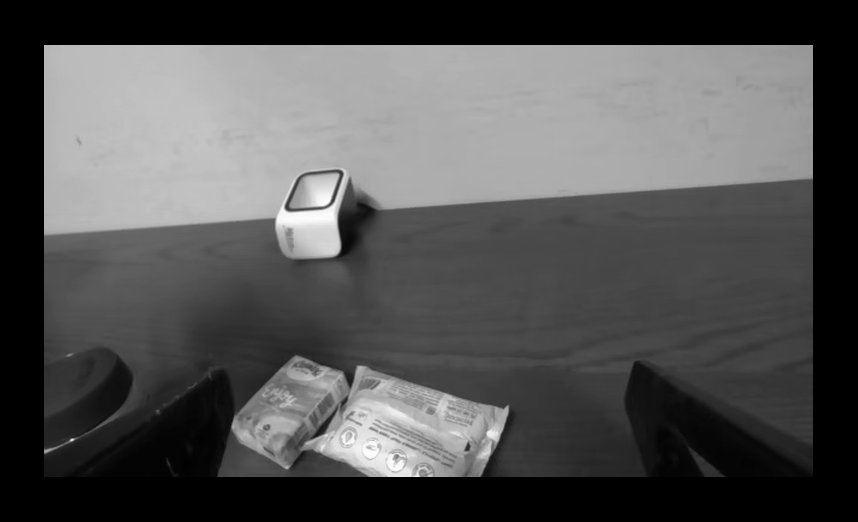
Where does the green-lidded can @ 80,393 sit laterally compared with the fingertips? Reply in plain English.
Taken left-right from the claw, the green-lidded can @ 80,393 is located 216 millimeters to the left.
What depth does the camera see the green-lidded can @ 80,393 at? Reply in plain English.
In camera coordinates, the green-lidded can @ 80,393 has a depth of 241 millimeters.
